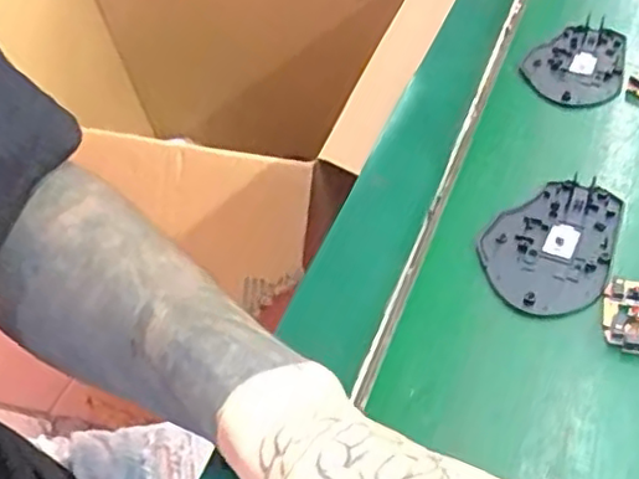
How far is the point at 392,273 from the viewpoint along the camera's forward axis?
18.39 inches

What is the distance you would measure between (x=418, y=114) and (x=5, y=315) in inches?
11.19

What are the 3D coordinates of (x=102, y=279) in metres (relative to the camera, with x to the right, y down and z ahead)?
(-0.092, 0.018, 0.334)

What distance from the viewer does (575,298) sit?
0.376 meters

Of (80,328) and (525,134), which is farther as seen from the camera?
(525,134)

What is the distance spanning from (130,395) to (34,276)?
6.9 cm

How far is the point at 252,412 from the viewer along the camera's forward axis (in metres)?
0.271

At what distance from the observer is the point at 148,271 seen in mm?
339

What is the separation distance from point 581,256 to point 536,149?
0.349ft

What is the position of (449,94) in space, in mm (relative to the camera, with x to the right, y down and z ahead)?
(93, -101, 517)

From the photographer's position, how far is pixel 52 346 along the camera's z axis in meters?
0.355

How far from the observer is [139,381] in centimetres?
31.7

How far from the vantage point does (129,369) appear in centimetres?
32.0

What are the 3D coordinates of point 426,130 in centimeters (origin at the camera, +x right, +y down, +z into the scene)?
(7.3, -7.3, 49.6)

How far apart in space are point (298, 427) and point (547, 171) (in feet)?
0.884

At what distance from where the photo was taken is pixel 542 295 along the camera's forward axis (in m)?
0.377

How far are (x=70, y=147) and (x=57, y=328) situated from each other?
9.7cm

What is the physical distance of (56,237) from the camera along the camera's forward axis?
349 mm

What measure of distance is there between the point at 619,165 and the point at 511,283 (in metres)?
0.132
